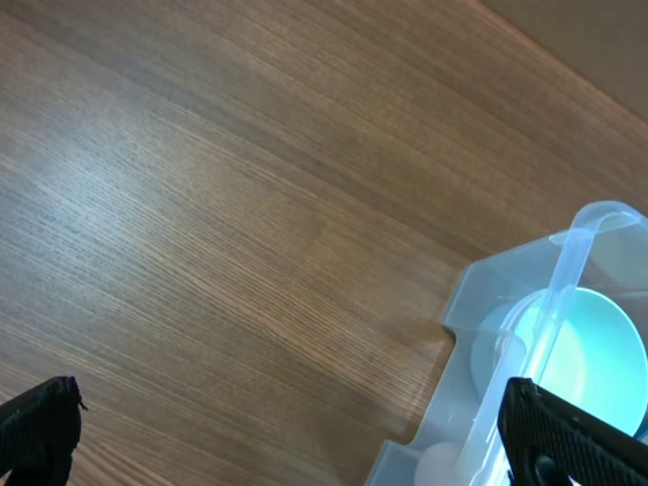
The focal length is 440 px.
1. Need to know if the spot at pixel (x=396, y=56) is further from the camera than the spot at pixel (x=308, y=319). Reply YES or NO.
YES
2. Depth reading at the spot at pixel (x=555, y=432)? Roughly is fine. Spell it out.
seventy-eight millimetres
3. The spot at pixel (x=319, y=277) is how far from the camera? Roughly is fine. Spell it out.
three hundred forty-nine millimetres
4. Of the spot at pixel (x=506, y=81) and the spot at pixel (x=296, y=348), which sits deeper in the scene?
the spot at pixel (x=506, y=81)
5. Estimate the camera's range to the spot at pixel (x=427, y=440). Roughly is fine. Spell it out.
three hundred forty-six millimetres
